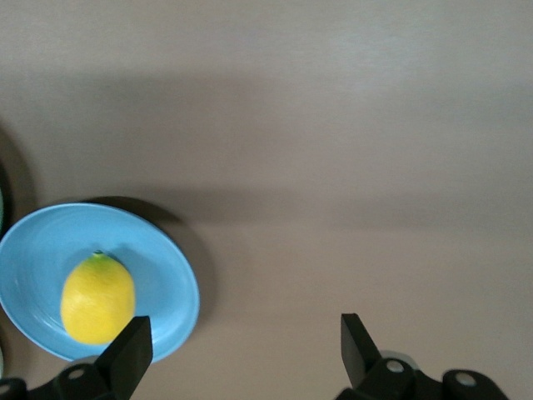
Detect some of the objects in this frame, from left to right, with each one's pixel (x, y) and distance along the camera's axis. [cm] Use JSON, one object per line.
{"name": "blue plate", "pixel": [37, 254], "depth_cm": 31.6}
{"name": "yellow lemon", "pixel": [98, 295], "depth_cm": 28.2}

